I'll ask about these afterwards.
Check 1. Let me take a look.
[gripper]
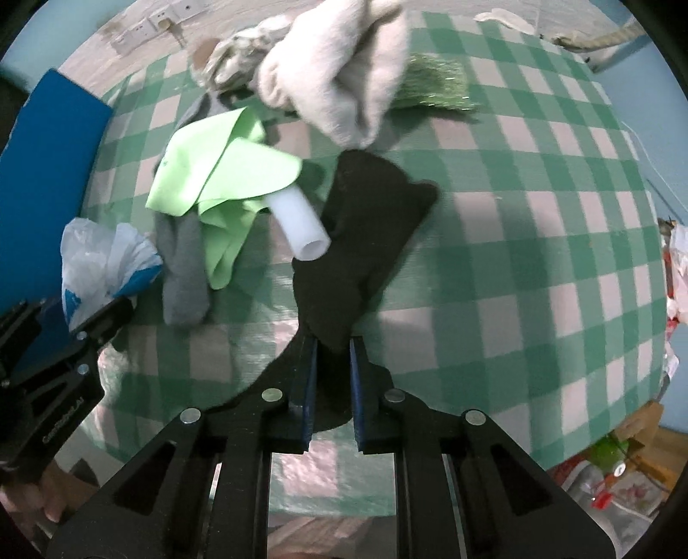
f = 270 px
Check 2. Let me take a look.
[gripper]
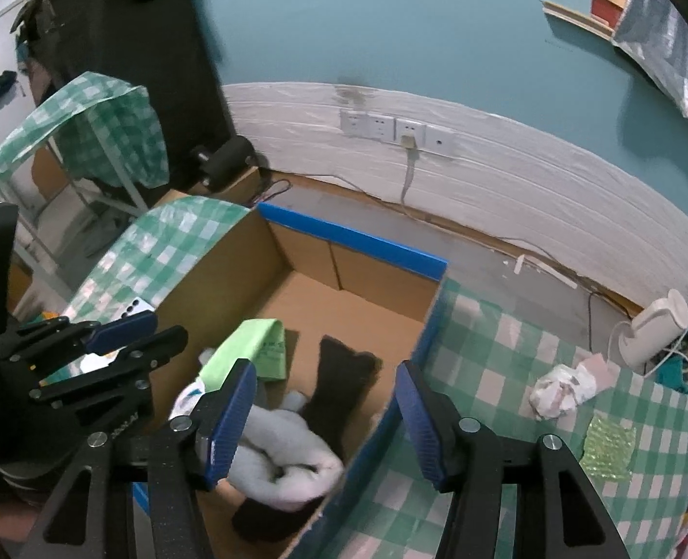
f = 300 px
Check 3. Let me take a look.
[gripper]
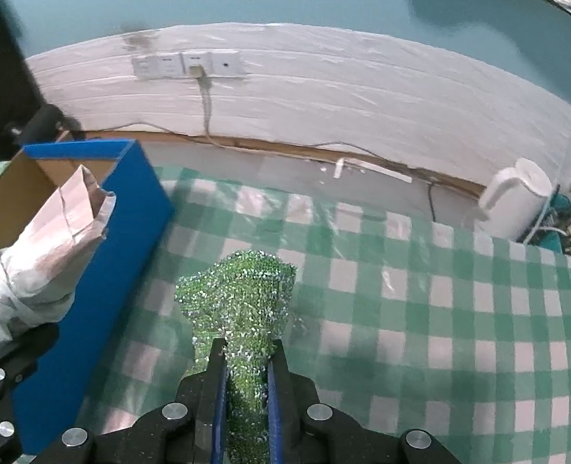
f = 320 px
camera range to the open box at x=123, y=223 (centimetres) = 28.0
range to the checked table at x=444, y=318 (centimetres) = 32.2
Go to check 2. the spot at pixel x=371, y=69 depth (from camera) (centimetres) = 64.3
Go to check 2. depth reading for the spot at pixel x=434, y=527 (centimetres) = 20.9
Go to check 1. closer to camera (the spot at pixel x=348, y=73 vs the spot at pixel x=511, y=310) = spot at pixel x=348, y=73
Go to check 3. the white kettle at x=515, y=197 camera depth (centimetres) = 65.6
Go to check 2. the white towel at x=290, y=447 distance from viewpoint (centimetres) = 16.6
